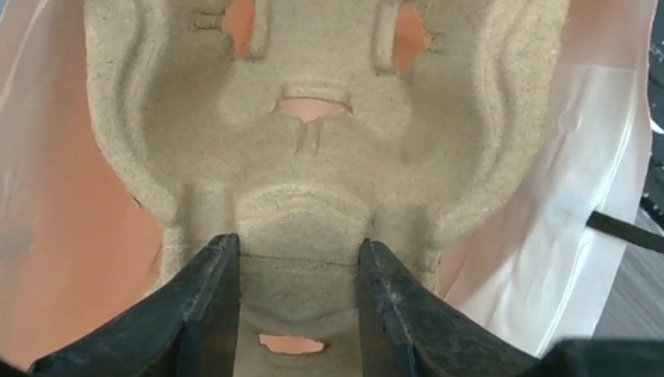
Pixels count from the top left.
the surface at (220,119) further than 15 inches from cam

No.

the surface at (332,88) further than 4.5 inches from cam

Yes.

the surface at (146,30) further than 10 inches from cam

No.

